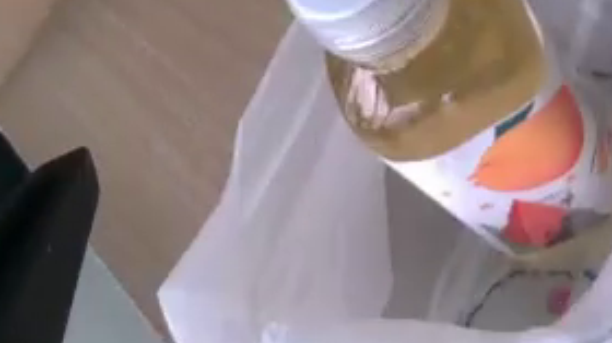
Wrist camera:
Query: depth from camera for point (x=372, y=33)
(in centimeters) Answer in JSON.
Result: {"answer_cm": 18.4}
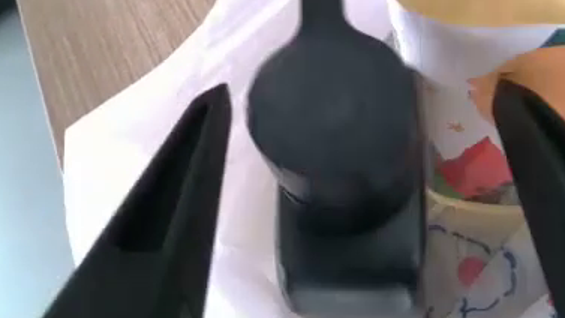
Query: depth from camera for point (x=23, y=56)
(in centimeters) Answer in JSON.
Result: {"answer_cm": 141.3}
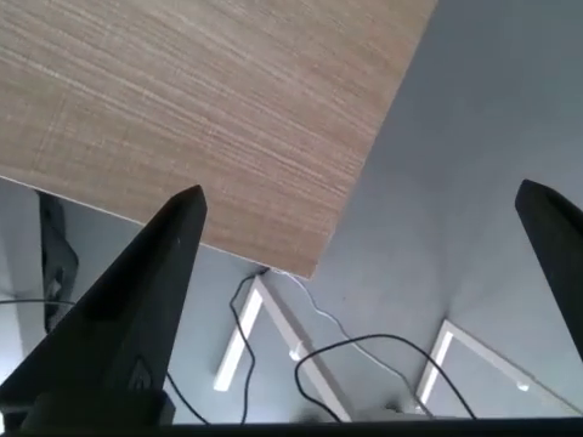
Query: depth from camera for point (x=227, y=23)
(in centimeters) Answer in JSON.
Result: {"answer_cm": 27.9}
